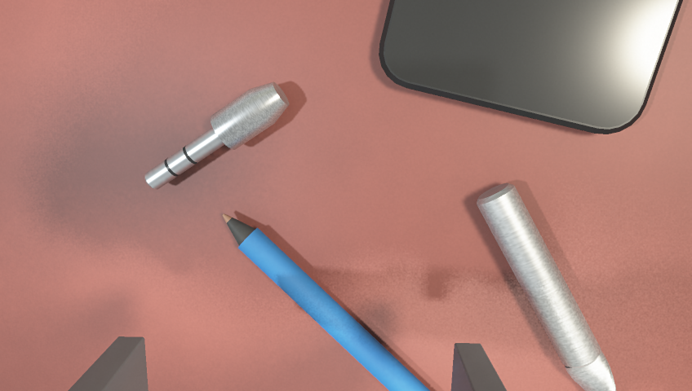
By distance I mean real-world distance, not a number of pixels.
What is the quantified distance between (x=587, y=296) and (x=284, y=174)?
100 millimetres

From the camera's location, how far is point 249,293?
181mm

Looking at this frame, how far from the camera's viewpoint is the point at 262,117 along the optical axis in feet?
0.518

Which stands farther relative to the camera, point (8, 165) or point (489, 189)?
point (8, 165)

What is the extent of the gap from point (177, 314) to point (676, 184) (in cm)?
16.2

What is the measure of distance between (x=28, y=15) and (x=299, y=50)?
0.296 ft

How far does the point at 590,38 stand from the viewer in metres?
0.144

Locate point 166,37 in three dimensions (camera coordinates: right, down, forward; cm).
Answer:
(-5.6, -5.0, 17.0)

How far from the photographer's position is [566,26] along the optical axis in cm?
14.4

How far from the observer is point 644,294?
161mm

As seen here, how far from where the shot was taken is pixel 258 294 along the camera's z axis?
0.180 m

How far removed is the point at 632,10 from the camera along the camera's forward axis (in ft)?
0.463

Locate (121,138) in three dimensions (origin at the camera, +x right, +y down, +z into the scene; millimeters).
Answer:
(-74, -19, 178)

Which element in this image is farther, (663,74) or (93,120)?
(93,120)

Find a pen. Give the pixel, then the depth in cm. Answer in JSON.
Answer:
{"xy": [322, 308], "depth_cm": 16.9}

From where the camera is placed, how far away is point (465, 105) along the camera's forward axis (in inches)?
6.28

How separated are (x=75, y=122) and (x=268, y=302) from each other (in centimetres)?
8.8

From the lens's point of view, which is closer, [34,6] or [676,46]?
[676,46]

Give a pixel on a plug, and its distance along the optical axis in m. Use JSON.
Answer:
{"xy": [225, 130], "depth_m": 0.159}
